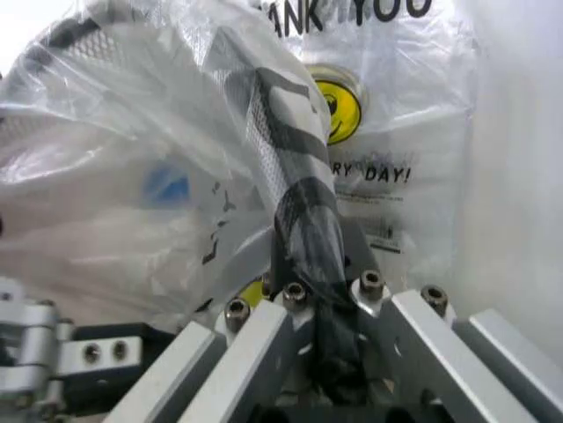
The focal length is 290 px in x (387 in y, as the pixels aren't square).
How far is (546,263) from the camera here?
1.222 ft

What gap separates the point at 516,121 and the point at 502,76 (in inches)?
1.72

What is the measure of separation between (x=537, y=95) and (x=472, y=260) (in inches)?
6.84

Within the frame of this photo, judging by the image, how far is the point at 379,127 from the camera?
325 mm

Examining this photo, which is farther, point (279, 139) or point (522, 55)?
point (522, 55)

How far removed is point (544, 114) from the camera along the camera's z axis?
12.46 inches

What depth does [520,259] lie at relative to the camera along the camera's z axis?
1.255ft

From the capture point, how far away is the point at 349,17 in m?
0.31

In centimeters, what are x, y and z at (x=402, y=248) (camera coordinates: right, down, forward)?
(15.1, 3.2, 35.8)

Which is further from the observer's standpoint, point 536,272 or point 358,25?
point 536,272

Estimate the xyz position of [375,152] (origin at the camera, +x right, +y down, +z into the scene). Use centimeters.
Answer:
(11.0, -5.5, 33.6)

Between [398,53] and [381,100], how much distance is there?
1.50 inches

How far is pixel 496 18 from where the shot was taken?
0.30 m

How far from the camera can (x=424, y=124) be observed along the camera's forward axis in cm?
30.9

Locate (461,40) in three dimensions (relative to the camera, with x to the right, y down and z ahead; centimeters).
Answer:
(17.7, -12.8, 28.0)

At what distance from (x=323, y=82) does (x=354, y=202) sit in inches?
4.66

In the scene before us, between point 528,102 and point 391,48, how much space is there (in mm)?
166

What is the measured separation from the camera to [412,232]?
349 mm

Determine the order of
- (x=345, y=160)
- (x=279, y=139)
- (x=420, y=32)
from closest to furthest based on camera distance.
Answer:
1. (x=279, y=139)
2. (x=420, y=32)
3. (x=345, y=160)

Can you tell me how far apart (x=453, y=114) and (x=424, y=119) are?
0.03 metres

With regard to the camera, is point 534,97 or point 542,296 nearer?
point 534,97

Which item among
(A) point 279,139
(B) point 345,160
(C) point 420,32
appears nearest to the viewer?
(A) point 279,139

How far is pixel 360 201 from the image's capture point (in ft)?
1.20
